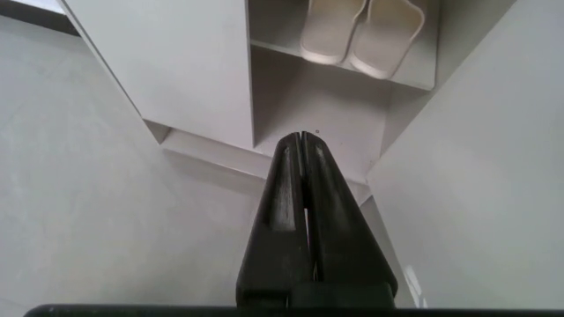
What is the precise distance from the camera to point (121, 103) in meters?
0.820

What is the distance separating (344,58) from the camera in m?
0.452

